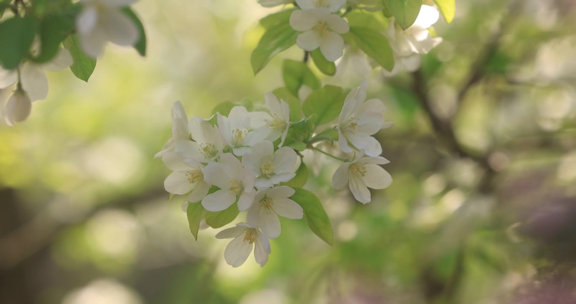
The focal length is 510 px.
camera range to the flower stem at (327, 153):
28 cm
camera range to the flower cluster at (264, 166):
27 cm
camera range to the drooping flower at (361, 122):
29 cm
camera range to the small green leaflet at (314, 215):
28 cm
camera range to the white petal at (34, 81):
28 cm
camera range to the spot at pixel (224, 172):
26 cm
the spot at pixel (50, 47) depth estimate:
23 cm
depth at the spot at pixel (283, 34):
31 cm
